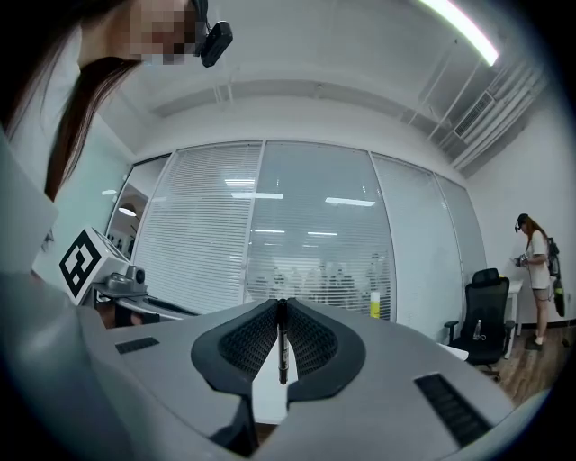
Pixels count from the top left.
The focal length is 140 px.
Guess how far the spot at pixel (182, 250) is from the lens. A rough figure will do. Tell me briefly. Depth: 85 centimetres.
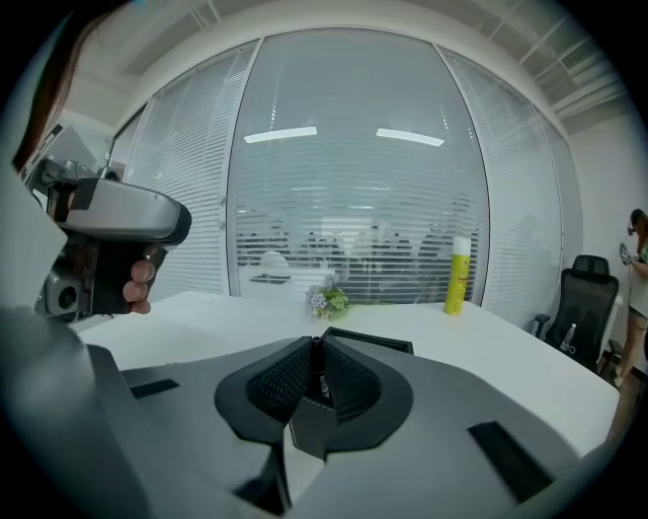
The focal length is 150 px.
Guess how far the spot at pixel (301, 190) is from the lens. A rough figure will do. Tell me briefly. Depth: 48 centimetres.
